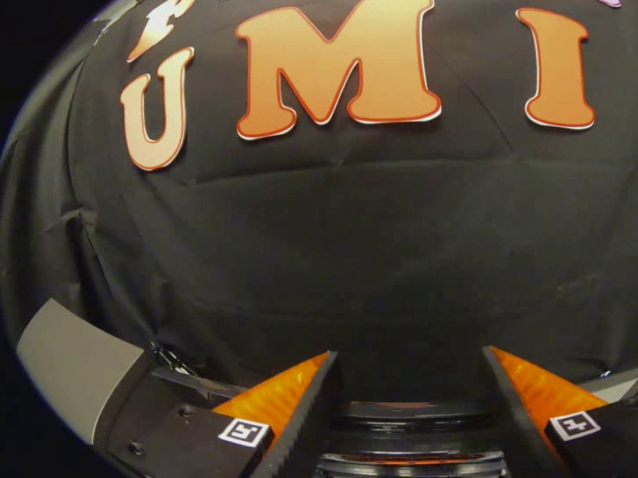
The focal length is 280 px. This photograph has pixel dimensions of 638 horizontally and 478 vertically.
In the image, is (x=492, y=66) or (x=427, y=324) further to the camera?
(x=427, y=324)

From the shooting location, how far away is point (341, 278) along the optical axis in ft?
1.951

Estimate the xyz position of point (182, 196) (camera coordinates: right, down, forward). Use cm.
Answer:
(-34.4, -11.3, 62.7)

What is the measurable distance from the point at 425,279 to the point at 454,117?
36.7 cm

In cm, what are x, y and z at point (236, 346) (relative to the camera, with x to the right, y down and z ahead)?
(-28.4, 37.4, 81.6)

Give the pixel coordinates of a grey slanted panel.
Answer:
[70, 358]

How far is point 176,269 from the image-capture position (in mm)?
744

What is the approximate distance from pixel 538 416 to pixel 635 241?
73.5 cm

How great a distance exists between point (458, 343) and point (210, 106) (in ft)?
2.807

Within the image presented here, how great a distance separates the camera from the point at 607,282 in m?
0.419

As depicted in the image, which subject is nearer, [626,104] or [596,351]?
[626,104]

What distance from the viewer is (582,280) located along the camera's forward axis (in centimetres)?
44.2

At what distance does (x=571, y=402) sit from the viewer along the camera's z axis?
0.182 ft

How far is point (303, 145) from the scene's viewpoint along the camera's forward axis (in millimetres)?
499

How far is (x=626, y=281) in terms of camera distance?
39.6 cm

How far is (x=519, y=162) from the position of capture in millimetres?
399

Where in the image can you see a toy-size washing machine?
(409, 421)

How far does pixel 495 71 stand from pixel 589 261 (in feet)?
1.717
